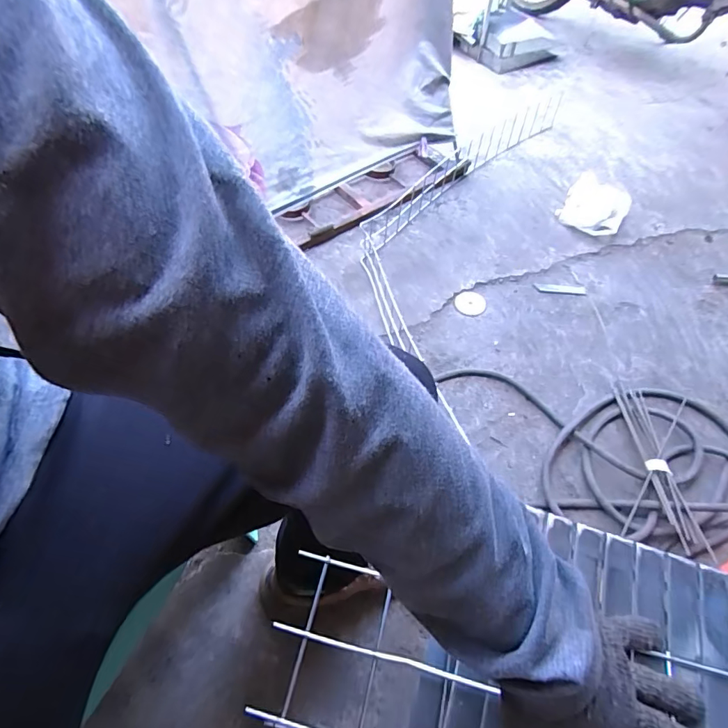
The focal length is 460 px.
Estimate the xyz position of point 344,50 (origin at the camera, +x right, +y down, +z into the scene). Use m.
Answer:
(-0.047, -0.744, 1.091)

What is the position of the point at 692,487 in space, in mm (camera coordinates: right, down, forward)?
(590, 221, 824)

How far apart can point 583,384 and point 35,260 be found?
3.288ft

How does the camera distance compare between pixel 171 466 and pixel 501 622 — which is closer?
pixel 501 622

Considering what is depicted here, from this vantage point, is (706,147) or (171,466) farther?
(706,147)

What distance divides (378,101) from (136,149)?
1246 millimetres

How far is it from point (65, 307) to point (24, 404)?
11.84 inches

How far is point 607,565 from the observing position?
397mm

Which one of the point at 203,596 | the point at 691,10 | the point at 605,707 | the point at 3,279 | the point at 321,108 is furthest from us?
the point at 691,10

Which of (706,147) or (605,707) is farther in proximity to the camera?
(706,147)

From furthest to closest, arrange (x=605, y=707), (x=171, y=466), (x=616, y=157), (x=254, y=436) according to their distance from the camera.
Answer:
1. (x=616, y=157)
2. (x=171, y=466)
3. (x=605, y=707)
4. (x=254, y=436)

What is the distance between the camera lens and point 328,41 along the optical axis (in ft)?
3.479

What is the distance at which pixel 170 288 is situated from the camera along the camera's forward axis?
0.134 metres

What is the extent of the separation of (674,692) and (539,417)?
60.8 centimetres

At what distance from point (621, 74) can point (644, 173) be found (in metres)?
0.746

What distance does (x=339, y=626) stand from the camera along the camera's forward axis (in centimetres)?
70.0

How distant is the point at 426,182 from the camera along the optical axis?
1.261 metres

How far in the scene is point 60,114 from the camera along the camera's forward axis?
0.114 m

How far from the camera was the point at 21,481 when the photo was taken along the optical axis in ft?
1.075

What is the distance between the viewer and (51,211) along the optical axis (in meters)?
0.120

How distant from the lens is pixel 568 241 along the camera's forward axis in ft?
4.019

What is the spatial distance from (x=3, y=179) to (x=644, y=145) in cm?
179.1

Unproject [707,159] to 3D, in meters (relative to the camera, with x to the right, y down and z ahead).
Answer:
(1.045, -0.624, 1.400)
